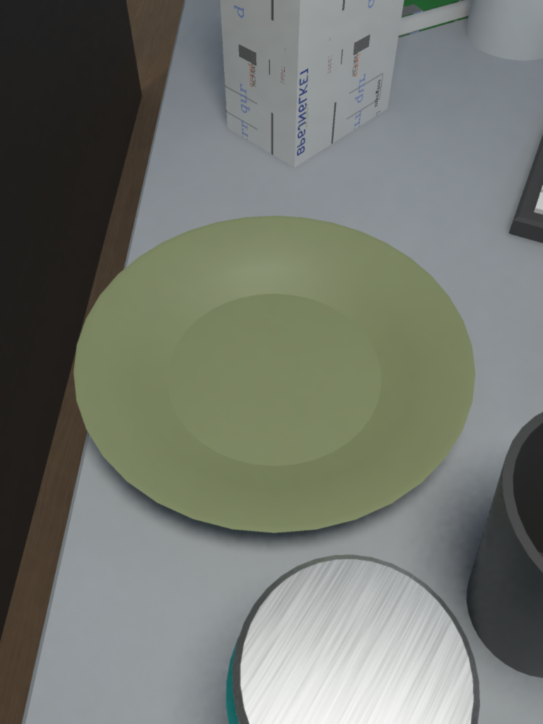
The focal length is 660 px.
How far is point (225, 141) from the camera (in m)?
0.46
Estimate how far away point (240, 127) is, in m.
0.46
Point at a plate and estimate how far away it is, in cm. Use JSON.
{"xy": [274, 374], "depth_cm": 33.0}
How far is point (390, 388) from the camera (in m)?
0.32
